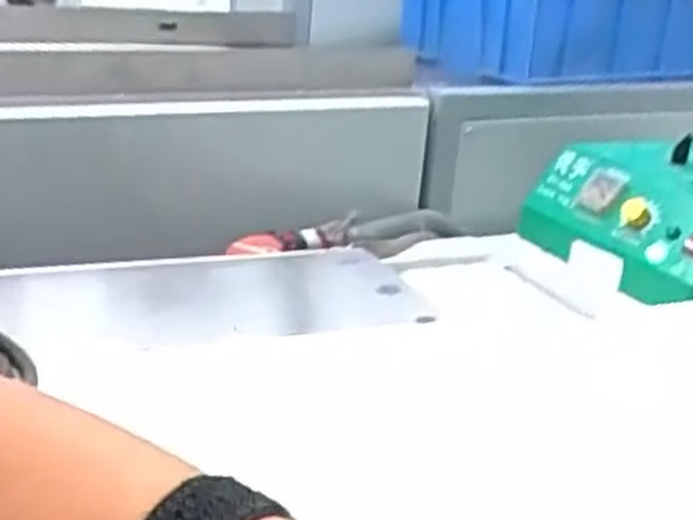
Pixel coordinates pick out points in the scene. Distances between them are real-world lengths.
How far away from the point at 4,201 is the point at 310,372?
1.863 ft

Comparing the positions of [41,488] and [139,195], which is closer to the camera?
[41,488]

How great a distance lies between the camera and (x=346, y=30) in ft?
7.664

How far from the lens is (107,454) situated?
24.0 centimetres

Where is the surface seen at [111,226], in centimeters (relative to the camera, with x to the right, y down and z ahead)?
(-31.1, -4.5, 127.2)

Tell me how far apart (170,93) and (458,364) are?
597 mm

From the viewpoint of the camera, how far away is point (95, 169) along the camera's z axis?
1195 millimetres

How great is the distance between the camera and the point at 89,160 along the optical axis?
3.858ft

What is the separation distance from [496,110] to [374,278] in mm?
641

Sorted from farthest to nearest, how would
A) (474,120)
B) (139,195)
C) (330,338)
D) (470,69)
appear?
(470,69) > (474,120) > (139,195) > (330,338)

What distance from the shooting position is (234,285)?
965 mm

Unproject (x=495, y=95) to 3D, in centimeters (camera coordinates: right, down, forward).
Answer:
(22.7, -25.2, 149.7)

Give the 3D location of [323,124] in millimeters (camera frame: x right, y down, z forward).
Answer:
(-31, -179, 1287)

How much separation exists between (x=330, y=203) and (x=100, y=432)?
1.176 meters

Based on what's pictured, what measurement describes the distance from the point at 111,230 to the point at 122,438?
3.490 ft

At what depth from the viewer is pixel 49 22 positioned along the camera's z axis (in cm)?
154.5

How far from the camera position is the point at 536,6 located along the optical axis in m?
1.534

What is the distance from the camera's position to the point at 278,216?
1381 mm

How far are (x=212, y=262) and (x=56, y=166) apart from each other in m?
0.335

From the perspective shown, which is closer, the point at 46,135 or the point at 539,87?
the point at 46,135

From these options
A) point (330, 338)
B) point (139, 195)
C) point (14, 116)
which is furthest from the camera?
point (139, 195)

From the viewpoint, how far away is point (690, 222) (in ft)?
3.854

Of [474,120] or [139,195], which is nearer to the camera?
[139,195]
